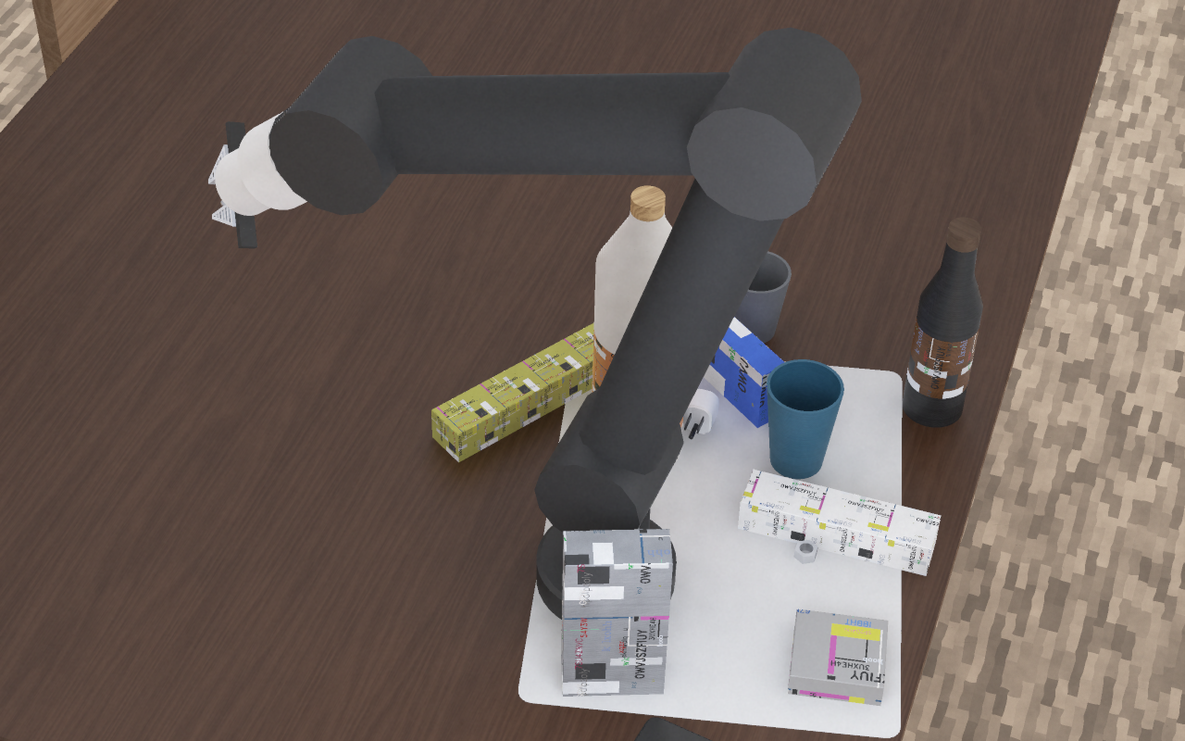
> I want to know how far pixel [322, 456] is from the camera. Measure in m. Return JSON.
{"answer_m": 2.07}
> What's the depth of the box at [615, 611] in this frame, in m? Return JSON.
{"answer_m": 1.79}
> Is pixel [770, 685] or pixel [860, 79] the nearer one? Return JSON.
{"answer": "pixel [770, 685]"}
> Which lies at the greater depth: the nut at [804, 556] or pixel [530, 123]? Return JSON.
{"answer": "nut at [804, 556]"}
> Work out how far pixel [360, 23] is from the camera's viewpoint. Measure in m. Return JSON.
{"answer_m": 2.59}
